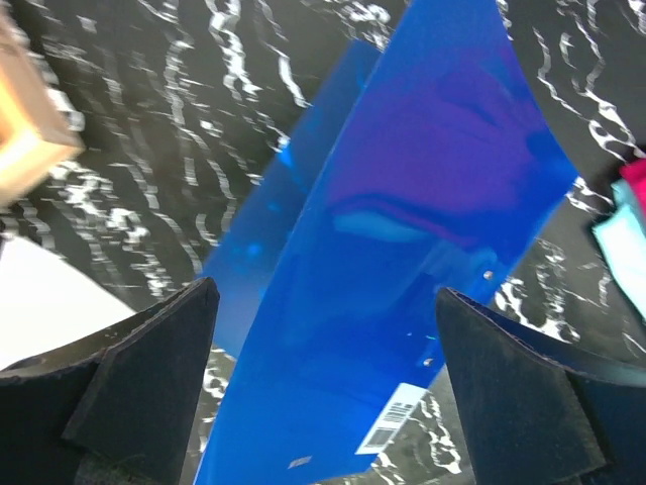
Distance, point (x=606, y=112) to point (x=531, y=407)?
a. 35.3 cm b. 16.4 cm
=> a.
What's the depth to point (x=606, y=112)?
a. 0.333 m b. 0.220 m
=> a.
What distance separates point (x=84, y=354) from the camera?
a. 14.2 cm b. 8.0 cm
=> b.
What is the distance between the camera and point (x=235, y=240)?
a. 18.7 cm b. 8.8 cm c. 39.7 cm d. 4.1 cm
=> c.
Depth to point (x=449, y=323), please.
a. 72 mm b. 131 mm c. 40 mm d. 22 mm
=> b.
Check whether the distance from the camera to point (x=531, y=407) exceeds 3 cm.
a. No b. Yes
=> b.
